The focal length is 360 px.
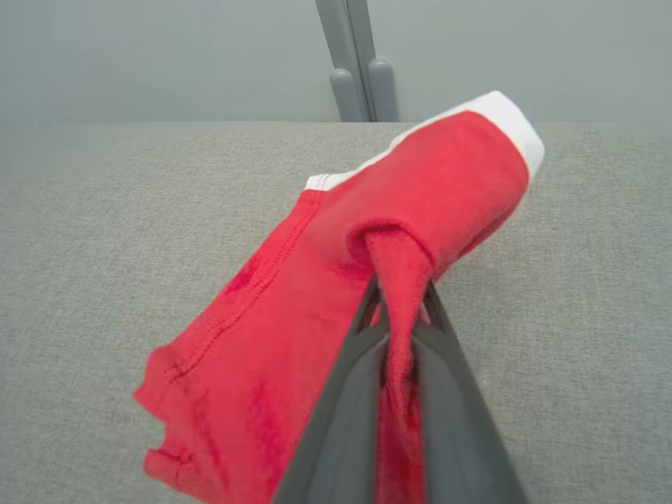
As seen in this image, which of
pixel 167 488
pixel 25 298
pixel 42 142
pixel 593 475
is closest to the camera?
pixel 593 475

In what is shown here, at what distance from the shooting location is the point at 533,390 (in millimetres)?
179

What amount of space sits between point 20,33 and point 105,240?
0.626 metres

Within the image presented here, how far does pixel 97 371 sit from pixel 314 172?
0.200 m

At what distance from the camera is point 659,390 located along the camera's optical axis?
16.4 cm

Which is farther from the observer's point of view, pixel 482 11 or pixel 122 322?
pixel 482 11

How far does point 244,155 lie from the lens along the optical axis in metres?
0.327

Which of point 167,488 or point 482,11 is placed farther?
point 482,11

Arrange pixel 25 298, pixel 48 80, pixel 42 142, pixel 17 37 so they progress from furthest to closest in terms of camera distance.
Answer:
1. pixel 48 80
2. pixel 17 37
3. pixel 42 142
4. pixel 25 298

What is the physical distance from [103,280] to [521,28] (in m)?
0.550

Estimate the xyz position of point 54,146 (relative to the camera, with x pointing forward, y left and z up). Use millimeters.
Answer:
(401, 289, 110)

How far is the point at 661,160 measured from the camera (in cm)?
23.5

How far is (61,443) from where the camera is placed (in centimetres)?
22.6

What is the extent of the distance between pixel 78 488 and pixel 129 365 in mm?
69

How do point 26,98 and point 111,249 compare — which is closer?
point 111,249

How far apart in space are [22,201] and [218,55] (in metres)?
0.377

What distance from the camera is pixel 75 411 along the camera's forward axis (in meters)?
0.234

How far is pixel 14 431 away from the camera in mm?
238

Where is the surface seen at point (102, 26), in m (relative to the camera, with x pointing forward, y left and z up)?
(0.604, 0.371, 0.361)

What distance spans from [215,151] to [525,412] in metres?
0.315

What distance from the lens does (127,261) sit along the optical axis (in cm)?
28.4

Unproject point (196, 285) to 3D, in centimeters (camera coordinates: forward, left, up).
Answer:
(25.9, 9.4, -2.3)

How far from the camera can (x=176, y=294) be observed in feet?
0.846
